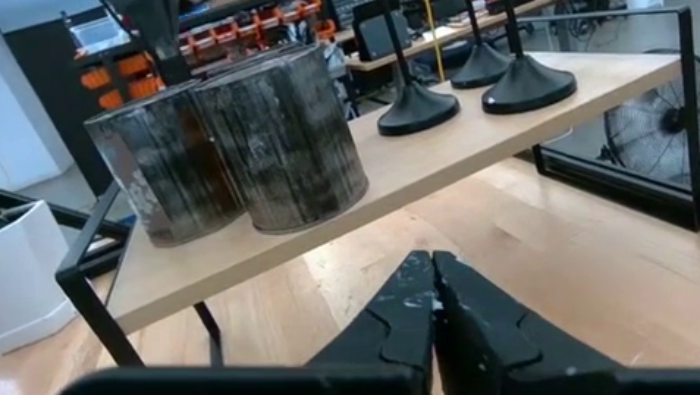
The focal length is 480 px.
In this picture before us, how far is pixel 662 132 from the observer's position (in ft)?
6.107

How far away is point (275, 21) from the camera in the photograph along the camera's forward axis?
237.5 cm

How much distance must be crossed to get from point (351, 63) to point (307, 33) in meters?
0.321

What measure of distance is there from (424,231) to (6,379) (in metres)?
0.493

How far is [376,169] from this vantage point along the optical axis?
12.52 inches

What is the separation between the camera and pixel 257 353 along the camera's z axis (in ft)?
1.443

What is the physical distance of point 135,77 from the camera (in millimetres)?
2692

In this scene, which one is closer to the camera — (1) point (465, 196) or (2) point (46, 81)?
(1) point (465, 196)

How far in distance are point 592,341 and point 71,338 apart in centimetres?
57.1

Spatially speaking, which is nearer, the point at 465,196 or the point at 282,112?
the point at 282,112

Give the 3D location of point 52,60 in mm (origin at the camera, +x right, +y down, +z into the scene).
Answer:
(-2267, -1043, 3724)

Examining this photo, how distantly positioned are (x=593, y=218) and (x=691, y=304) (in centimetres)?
13.9

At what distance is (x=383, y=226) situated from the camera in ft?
1.854

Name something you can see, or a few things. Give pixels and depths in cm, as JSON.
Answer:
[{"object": "candle stick holders", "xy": [420, 107], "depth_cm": 36.7}, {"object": "shelf", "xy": [408, 162], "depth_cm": 31.0}, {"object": "jars", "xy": [282, 141], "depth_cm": 26.1}]

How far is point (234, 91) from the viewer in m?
0.248

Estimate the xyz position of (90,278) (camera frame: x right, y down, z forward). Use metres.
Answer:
(-0.391, 0.122, 0.740)

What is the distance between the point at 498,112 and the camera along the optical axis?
0.333 m

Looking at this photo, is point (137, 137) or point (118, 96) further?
point (118, 96)
